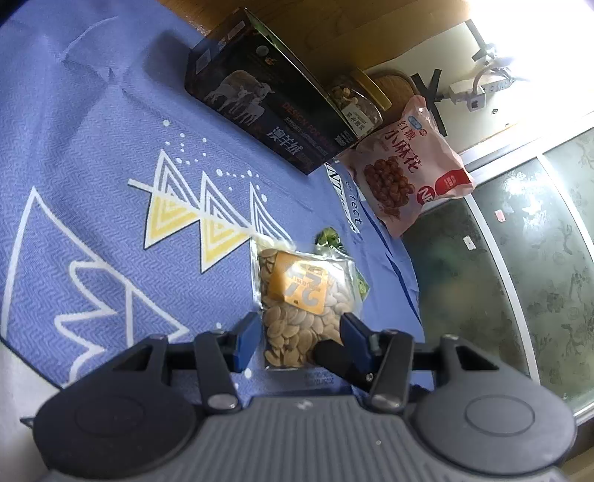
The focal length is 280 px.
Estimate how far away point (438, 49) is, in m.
0.38
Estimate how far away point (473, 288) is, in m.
0.61
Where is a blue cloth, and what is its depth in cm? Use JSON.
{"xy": [102, 266], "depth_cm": 9.6}
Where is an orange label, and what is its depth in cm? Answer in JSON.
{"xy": [297, 280], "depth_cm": 17.9}
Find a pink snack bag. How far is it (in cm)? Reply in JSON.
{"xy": [405, 166], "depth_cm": 50.6}
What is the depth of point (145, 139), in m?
0.14
